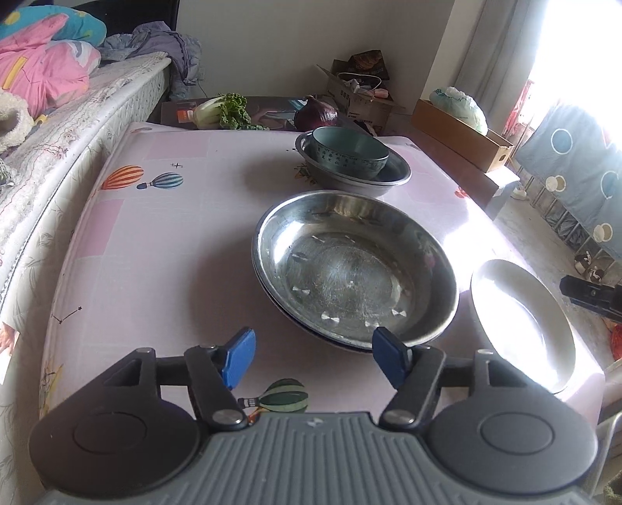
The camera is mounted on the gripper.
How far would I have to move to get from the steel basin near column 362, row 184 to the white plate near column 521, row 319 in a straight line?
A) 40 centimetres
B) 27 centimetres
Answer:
B
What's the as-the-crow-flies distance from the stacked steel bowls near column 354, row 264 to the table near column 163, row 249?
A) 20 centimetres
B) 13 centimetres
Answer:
A
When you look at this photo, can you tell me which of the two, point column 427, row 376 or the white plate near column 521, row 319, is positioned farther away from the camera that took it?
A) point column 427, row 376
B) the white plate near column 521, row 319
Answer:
B
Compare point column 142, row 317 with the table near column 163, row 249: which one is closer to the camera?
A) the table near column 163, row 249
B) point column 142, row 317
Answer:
B
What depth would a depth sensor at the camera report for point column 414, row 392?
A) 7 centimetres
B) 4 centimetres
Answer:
A
